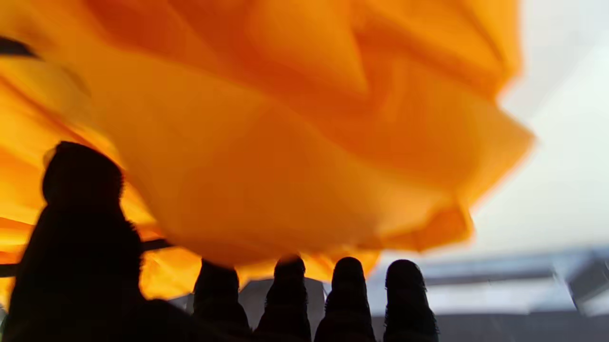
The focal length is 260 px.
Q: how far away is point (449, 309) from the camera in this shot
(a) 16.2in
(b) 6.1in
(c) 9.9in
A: a
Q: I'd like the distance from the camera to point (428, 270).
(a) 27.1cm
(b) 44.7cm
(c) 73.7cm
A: b
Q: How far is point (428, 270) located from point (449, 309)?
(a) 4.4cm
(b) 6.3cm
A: b
